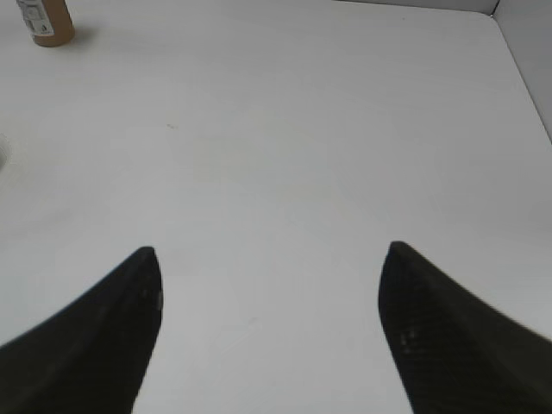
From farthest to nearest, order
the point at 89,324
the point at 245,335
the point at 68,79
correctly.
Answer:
the point at 68,79, the point at 245,335, the point at 89,324

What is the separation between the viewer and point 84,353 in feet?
0.23

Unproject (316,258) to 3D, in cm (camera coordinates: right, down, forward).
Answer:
(3.2, 5.7, 35.8)

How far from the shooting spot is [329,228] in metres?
0.38

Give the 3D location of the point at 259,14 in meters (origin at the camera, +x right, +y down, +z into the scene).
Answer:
(-0.026, -0.243, 0.585)

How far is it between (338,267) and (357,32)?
13.95 inches

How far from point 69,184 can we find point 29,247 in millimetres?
69

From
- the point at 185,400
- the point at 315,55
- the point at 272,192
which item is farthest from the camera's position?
the point at 315,55

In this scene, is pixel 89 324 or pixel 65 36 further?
pixel 65 36

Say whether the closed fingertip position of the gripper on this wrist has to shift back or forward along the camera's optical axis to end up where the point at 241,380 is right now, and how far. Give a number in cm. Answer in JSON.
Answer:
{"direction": "forward", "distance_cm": 17.6}

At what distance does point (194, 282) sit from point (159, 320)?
0.752 feet

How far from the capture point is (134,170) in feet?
1.34

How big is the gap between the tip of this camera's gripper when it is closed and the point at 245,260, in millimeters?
237

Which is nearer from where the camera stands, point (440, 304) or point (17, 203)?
point (440, 304)

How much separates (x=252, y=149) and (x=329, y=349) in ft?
0.68

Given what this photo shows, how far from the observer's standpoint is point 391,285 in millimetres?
113

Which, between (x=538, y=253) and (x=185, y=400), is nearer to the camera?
(x=185, y=400)

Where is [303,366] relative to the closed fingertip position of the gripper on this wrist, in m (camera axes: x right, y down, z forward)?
(0.019, 0.100, 0.183)

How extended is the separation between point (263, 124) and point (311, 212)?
0.403 feet

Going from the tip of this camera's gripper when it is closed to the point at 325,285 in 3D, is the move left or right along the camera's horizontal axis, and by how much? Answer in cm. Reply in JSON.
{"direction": "right", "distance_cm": 4.0}

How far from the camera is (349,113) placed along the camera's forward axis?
1.543 feet

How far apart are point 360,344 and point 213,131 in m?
0.25

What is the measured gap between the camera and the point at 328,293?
339 millimetres

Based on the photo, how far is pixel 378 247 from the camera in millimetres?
367

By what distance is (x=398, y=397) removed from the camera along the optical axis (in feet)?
0.97

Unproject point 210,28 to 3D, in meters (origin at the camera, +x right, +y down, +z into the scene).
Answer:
(-0.088, -0.215, 0.560)

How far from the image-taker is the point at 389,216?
388 millimetres
